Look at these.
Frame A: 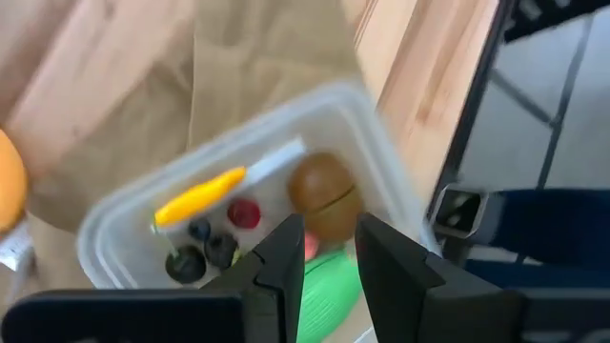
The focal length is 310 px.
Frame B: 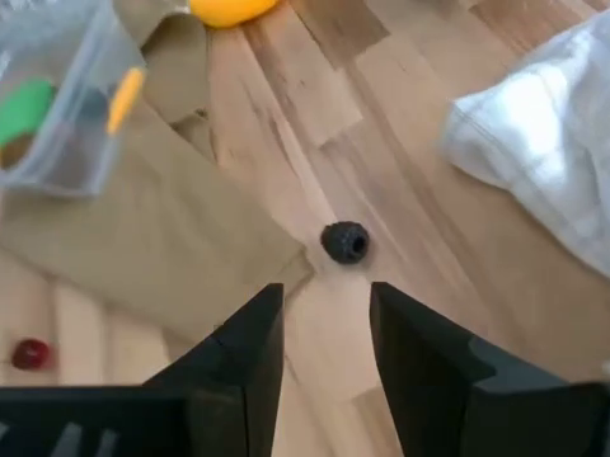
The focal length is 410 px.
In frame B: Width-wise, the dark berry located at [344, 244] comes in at 25 millimeters.
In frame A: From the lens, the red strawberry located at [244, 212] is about 224 millimeters away.
